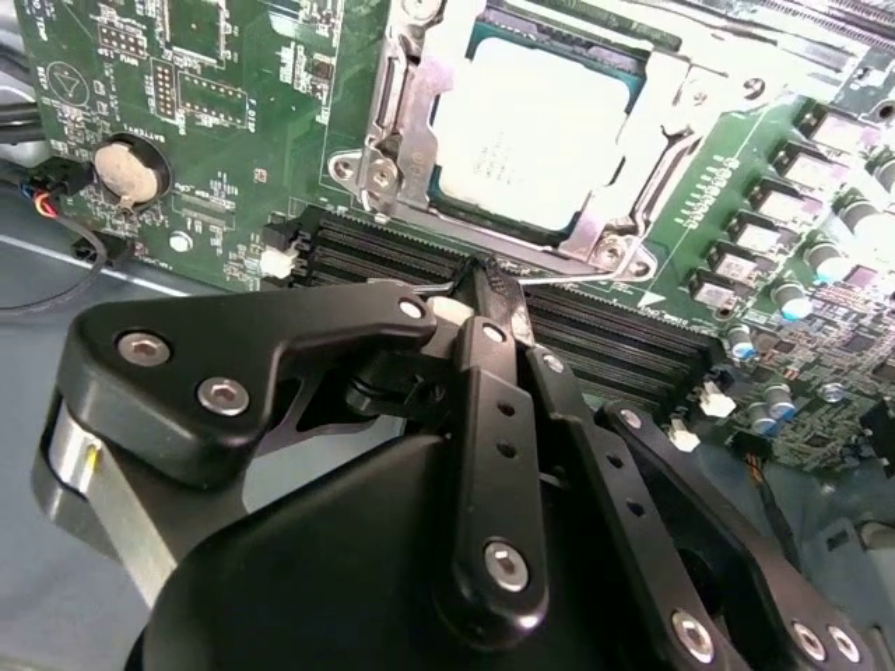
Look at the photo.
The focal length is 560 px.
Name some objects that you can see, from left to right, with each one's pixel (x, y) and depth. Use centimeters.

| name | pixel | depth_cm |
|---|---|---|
| black cable connector | [58, 176] | 17.2 |
| black cable connector | [119, 249] | 19.5 |
| cylindrical capacitor | [179, 241] | 19.2 |
| green motherboard | [248, 105] | 15.8 |
| black RAM slot | [616, 352] | 19.1 |
| cylindrical capacitor | [739, 337] | 17.5 |
| cylindrical capacitor | [761, 421] | 19.3 |
| cylindrical capacitor | [781, 406] | 18.7 |
| cylindrical capacitor | [792, 299] | 16.0 |
| cylindrical capacitor | [828, 263] | 15.0 |
| cylindrical capacitor | [870, 227] | 14.2 |
| cylindrical capacitor | [884, 174] | 13.9 |

